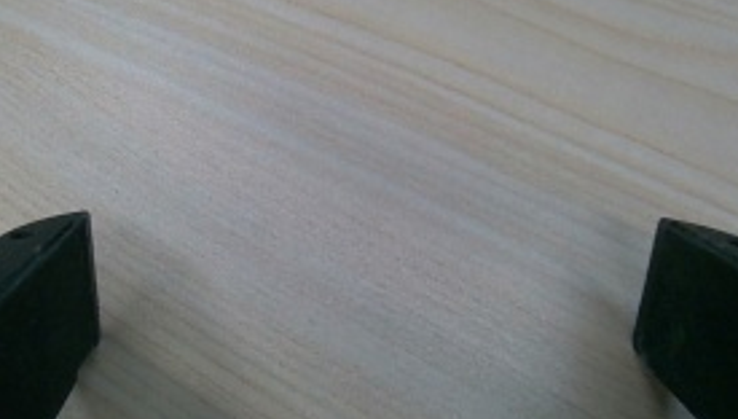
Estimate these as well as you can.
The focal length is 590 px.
* **measured depth of the surface at 71,342:** 7 cm.
* **depth at the surface at 234,213:** 11 cm.
* **the surface at 65,350 observed depth:** 7 cm.
* **depth reading for the surface at 186,103:** 12 cm.
* **estimated depth of the surface at 183,165:** 11 cm.
* **the surface at 720,151 range from camera:** 12 cm.
* **the surface at 130,103 observed depth:** 11 cm.
